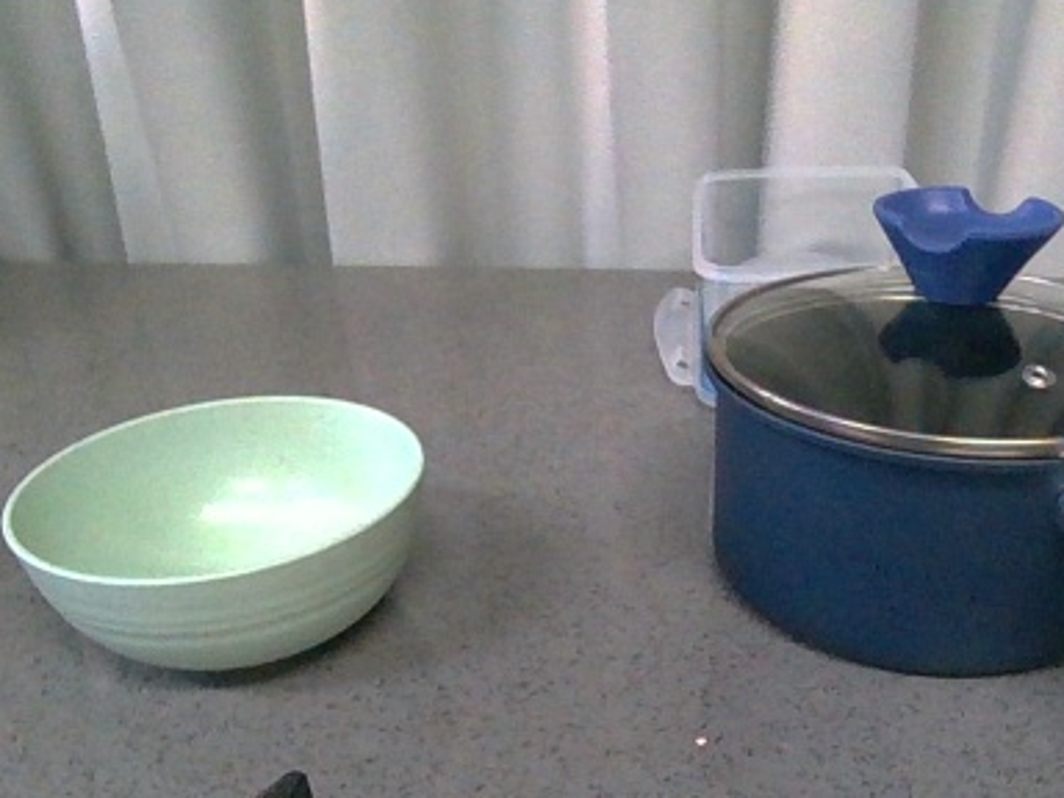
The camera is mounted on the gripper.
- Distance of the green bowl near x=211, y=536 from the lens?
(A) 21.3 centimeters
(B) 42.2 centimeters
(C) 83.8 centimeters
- (B) 42.2 centimeters
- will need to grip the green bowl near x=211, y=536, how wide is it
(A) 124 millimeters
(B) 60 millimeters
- (A) 124 millimeters
